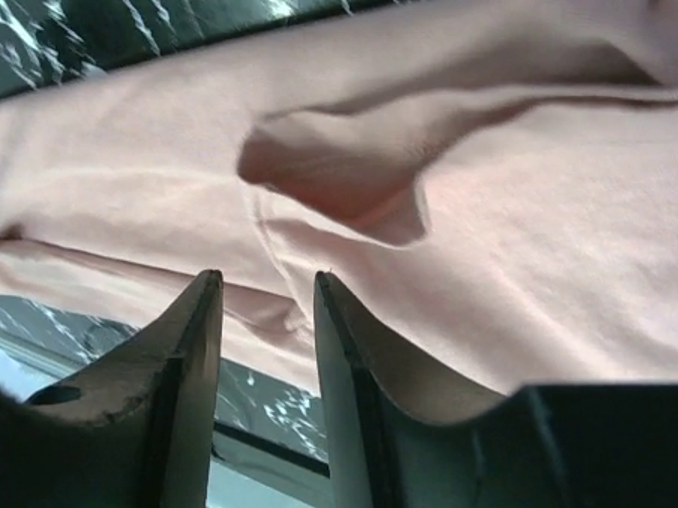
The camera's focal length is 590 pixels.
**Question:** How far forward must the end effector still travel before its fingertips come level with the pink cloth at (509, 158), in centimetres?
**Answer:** The pink cloth at (509, 158) is 2.7 cm ahead.

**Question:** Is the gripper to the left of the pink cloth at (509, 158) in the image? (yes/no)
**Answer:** Yes

